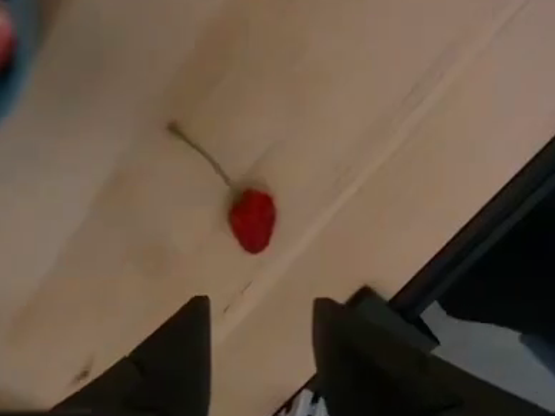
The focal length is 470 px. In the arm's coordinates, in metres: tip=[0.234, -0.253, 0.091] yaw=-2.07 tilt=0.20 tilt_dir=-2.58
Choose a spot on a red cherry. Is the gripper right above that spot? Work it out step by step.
Red cherry: pixel (252, 219)
Going straight down, the gripper lands at: (205, 186)
Gap right in the picture ≈ 0.019 m
Gap up in the picture ≈ -0.012 m
Picture right, in the arm's axes = (cos(yaw), sin(yaw)) = (cos(-2.07), sin(-2.07)) = (-0.479, -0.878)
Picture up, in the arm's axes = (-sin(yaw), cos(yaw)) = (0.878, -0.479)
Move = gap right × picture right + gap up × picture up = 0.019 × (-0.479, -0.878) + (-0.012) × (0.878, -0.479) = (-0.020, -0.011) m
Target = tip + move = (0.234, -0.253) + (-0.020, -0.011) = (0.214, -0.264) m
Length of the move = √((-0.020)² + (-0.011)²) = 0.023 m
Lined up (within 0.02 m)? 0.023 ≥ 0.02, so no
